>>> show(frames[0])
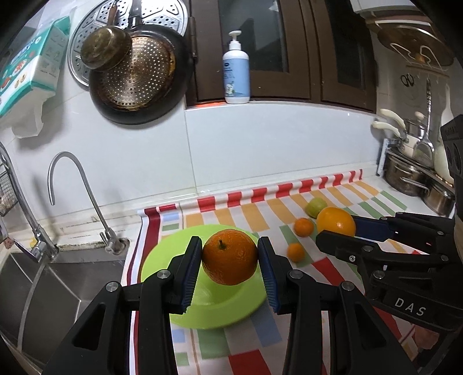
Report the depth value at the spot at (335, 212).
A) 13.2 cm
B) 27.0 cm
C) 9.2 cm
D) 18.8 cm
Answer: A
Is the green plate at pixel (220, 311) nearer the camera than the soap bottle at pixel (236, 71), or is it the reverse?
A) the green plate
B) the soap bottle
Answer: A
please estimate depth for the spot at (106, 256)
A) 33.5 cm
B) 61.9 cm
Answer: A
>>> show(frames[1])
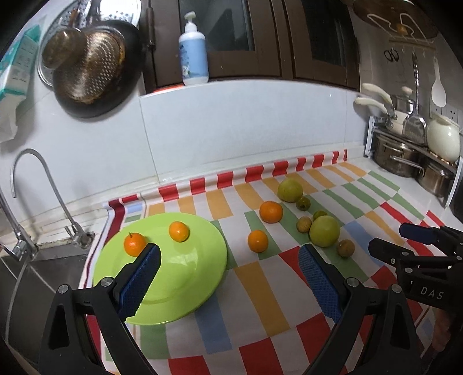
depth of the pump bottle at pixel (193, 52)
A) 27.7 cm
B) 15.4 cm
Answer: A
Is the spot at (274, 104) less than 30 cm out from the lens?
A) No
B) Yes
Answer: A
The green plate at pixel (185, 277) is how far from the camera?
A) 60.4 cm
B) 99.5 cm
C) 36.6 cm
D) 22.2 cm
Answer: D
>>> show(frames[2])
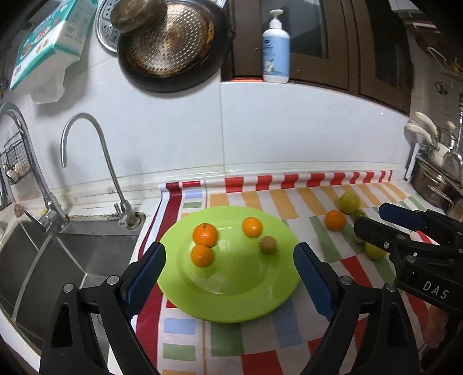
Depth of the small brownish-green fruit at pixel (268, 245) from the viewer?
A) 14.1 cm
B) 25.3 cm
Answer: B
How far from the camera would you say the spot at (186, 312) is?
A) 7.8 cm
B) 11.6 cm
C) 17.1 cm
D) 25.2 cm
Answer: C
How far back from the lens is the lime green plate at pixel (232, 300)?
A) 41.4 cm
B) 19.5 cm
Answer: B
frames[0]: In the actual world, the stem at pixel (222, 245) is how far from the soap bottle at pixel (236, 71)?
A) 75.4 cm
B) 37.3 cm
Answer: B
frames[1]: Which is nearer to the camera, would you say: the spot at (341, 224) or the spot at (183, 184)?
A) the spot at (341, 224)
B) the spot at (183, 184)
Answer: A
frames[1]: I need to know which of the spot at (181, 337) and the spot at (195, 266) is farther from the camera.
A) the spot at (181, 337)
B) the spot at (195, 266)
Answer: B
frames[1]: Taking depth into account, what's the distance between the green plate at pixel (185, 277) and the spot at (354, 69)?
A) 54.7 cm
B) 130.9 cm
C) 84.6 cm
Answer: C
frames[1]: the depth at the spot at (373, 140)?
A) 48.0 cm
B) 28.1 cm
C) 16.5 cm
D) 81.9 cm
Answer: A
